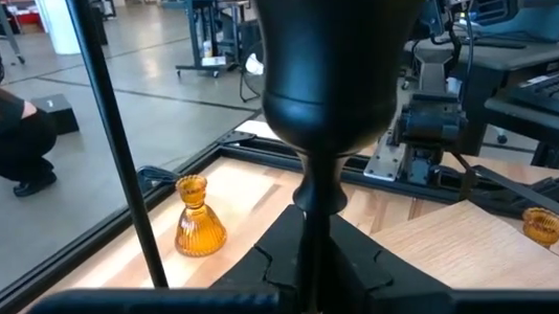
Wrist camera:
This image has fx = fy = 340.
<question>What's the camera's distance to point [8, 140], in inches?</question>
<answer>I'd say 76.9 inches.</answer>
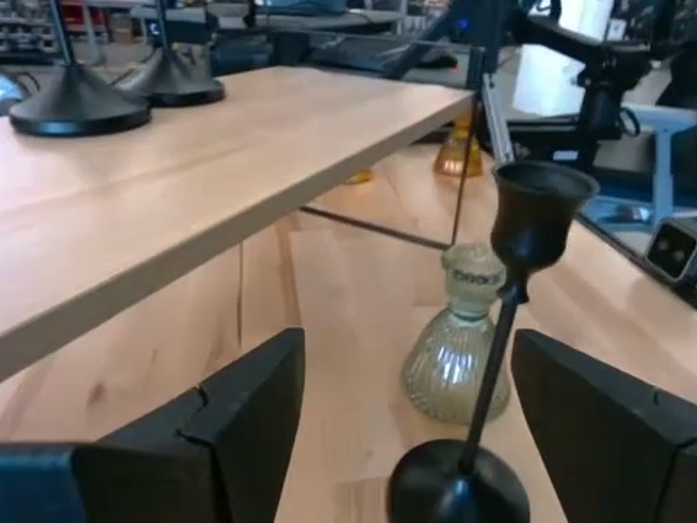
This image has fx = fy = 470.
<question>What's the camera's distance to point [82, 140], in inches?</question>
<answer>I'd say 9.2 inches.</answer>
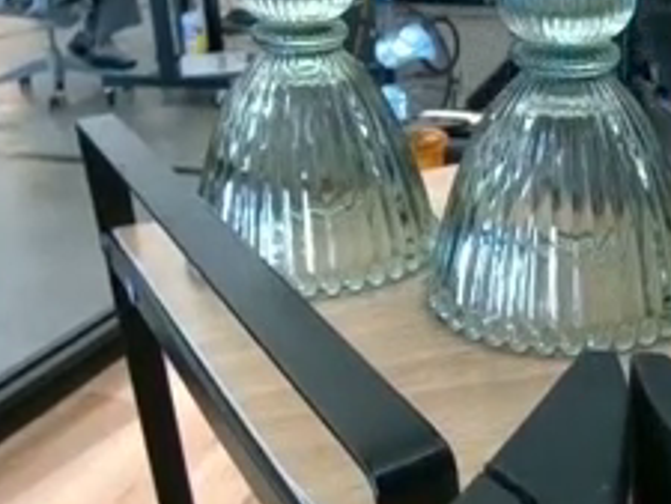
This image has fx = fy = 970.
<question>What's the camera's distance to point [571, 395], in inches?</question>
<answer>I'd say 3.6 inches.</answer>
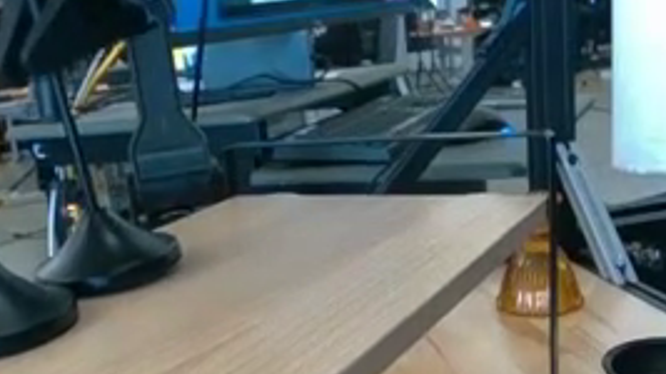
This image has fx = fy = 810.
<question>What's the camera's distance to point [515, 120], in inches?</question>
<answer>I'd say 35.0 inches.</answer>
